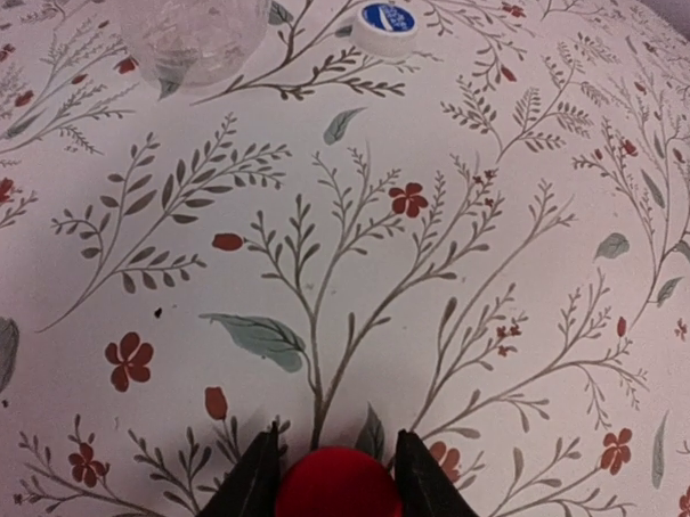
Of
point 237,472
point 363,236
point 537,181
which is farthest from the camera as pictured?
point 537,181

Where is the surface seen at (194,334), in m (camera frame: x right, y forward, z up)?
(-0.044, 0.106, -0.022)

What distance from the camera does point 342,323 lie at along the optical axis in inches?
4.46

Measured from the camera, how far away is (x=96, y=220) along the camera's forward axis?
114 mm

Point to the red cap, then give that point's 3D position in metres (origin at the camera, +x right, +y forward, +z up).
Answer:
[338, 493], at (-0.001, 0.082, -0.057)

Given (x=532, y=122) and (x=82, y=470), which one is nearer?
(x=82, y=470)

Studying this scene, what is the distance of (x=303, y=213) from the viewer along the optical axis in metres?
0.125

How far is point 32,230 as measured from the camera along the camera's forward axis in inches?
4.28

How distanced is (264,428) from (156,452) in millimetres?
32

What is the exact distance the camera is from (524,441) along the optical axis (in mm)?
106

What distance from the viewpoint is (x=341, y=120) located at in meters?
0.142

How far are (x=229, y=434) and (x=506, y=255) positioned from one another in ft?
0.351

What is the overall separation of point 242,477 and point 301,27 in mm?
181

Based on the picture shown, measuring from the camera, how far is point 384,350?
0.112 metres

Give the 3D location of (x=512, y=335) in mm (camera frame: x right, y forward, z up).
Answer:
(55, 119, -25)

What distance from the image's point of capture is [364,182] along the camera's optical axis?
0.435 feet

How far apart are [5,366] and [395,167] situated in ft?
0.504

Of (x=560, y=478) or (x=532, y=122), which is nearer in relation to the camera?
(x=560, y=478)
